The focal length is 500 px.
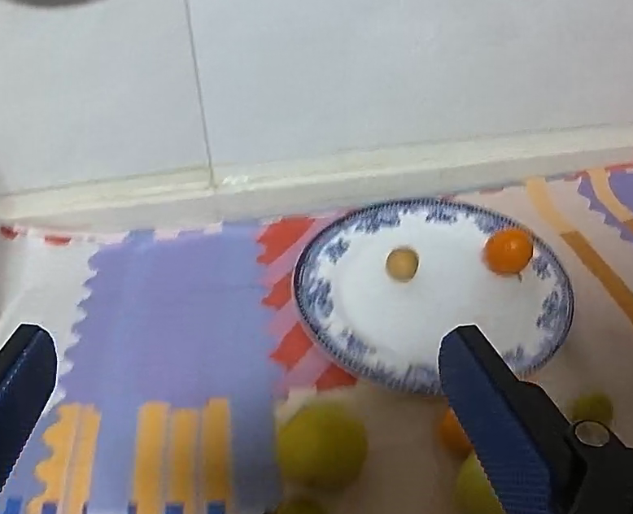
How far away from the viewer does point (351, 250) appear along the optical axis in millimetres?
419

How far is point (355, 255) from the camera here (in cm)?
41.6

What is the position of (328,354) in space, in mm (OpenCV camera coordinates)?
(9, 64, 324)

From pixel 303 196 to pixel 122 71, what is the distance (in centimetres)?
19.4

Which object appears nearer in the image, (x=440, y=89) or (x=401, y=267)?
(x=401, y=267)

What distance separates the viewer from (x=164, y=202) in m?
0.431

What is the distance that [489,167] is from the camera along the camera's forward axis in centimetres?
46.9

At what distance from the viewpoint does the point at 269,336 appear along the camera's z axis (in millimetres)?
356

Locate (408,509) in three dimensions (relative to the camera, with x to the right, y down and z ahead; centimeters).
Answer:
(5.3, 13.9, 24.7)

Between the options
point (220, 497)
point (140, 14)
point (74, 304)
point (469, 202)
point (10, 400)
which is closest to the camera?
point (10, 400)

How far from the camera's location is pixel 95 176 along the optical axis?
0.420m

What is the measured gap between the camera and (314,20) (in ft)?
1.217

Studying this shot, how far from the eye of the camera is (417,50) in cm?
40.1

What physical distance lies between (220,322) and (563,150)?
1.262 ft

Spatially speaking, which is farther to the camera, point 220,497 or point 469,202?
point 469,202

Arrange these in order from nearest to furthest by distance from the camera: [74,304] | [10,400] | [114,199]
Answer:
[10,400], [74,304], [114,199]

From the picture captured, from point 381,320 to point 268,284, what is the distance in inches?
3.85

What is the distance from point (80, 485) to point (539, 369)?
0.301 metres

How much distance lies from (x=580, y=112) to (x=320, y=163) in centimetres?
29.1

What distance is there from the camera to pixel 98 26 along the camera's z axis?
1.111 ft

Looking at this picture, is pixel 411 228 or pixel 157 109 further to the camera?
pixel 411 228

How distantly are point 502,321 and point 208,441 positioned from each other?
22.1 cm

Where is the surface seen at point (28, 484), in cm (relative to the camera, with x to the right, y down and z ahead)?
(-16.8, 14.6, 24.7)
